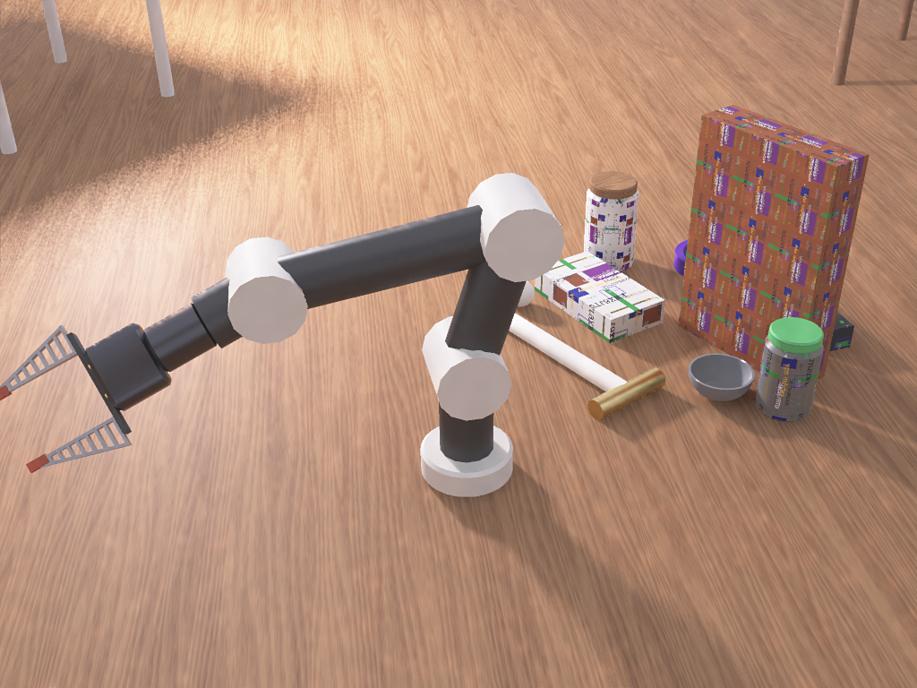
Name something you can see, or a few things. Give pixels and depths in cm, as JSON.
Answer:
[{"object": "box", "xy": [601, 296], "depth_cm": 151.1}]

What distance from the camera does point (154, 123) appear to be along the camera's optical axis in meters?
2.19

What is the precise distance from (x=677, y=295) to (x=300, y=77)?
1175 millimetres

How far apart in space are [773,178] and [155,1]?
1.43m

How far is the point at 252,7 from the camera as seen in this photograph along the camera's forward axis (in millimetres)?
2876

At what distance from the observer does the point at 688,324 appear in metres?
1.50

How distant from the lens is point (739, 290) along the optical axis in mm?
1398

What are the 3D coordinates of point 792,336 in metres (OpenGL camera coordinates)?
(0.389, 0.009, -1.277)

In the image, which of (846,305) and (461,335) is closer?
(461,335)

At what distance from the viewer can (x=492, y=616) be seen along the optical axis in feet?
3.51

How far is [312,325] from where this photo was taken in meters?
1.53

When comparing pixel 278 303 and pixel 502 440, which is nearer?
pixel 278 303

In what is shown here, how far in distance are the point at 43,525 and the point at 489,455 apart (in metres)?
0.49

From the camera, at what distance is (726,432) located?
1.31 metres

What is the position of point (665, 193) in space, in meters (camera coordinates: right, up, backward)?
(0.356, 0.257, -1.877)

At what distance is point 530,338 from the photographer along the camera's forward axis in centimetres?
146.3

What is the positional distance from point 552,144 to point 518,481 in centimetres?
99.0

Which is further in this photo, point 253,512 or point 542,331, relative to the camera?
point 542,331
